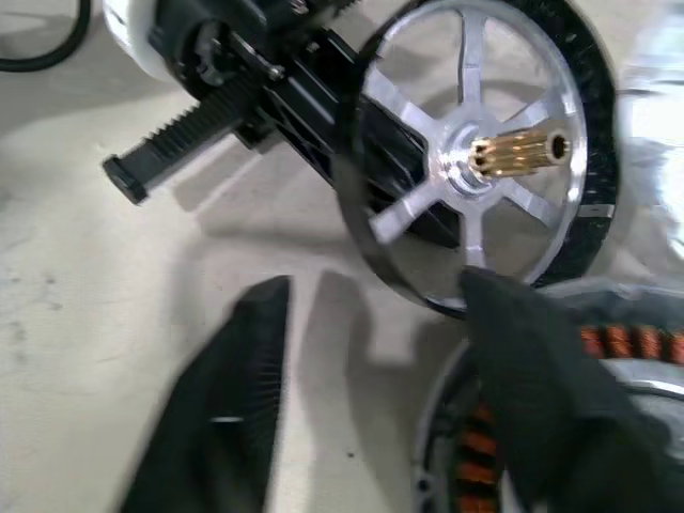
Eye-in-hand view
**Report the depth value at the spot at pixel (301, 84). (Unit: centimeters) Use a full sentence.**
The estimated depth of the spot at pixel (301, 84) from the camera is 13.3 cm.

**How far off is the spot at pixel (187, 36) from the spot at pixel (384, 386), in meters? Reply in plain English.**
Straight-line distance, the spot at pixel (384, 386) to the spot at pixel (187, 36): 0.120 m.

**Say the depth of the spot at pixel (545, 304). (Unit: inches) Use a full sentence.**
The spot at pixel (545, 304) appears at a camera distance of 3.2 in.

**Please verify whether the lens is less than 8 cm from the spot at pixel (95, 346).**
no

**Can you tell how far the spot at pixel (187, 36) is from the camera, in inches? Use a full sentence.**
In this image, the depth of the spot at pixel (187, 36) is roughly 4.7 in.

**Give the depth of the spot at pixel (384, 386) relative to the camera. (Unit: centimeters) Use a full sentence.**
Along the camera's viewing axis, the spot at pixel (384, 386) is 13.7 cm out.

